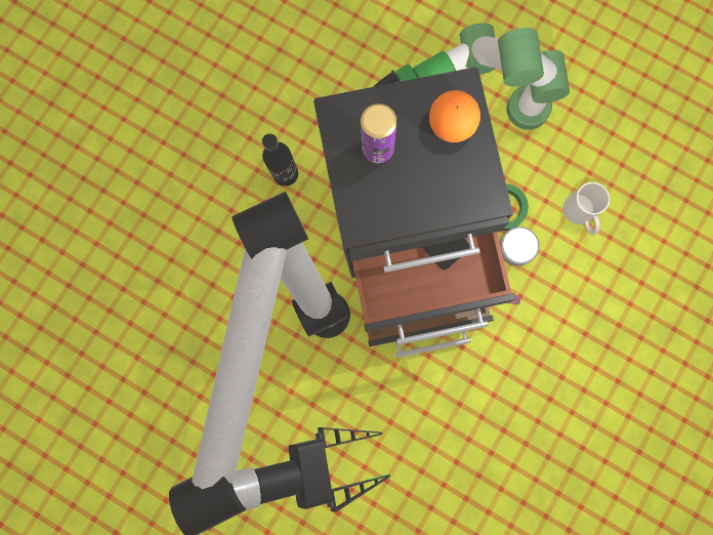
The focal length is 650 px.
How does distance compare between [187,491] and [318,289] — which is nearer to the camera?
[187,491]

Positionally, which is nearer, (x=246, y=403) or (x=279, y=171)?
(x=246, y=403)

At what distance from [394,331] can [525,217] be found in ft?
1.279

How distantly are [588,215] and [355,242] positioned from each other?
1.968ft

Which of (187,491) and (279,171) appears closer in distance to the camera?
(187,491)

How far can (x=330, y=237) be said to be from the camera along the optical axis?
58.21 inches

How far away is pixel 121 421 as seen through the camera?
143.6 cm

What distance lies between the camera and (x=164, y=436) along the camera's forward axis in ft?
4.689

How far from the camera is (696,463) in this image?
1.389m

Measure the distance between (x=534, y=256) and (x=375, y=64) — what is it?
58.7 cm

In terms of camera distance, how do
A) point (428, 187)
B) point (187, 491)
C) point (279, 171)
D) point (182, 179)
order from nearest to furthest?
point (187, 491)
point (428, 187)
point (279, 171)
point (182, 179)

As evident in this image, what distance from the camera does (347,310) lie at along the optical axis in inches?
55.92

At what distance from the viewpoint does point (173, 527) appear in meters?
1.403

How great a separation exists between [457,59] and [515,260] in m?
0.454

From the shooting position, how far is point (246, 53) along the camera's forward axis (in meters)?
1.543

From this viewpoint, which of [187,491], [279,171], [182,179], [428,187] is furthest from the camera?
[182,179]

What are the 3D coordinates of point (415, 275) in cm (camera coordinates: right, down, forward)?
(11.1, 1.4, 121.0)

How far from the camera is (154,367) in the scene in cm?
145.0

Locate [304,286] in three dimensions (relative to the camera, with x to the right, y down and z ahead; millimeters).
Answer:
(-86, 32, 1084)

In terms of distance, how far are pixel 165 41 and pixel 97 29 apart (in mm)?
165

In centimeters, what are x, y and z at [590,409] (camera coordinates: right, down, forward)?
(51.6, 31.3, 141.1)

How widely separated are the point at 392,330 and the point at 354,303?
104 millimetres

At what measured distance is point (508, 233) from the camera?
1.433 meters
